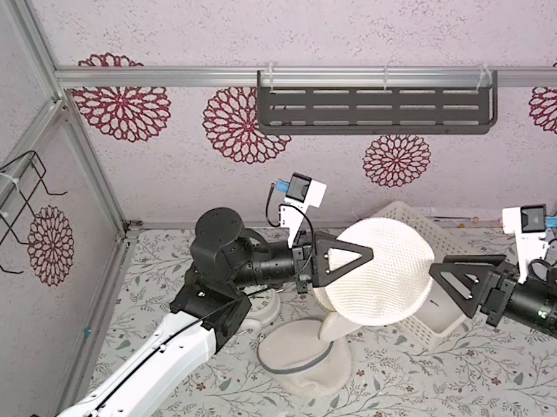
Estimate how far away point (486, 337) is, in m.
1.019
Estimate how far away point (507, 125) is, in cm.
107.7
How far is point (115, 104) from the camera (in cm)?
101.1
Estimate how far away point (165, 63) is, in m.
0.945
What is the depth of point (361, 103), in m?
0.960
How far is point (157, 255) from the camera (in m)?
1.179
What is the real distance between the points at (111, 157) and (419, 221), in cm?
76.9
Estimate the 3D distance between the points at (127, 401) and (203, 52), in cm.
74.1
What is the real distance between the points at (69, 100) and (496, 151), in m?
0.979
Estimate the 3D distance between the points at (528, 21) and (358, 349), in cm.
73.5
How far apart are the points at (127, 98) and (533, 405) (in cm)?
106.1
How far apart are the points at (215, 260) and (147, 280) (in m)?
0.665
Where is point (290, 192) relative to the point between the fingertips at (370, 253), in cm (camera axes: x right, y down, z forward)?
-10.5, -7.6, -3.6
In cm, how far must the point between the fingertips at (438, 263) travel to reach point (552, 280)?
14.1
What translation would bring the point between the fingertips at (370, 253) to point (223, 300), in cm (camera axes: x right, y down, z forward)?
-18.8, 5.9, -4.1
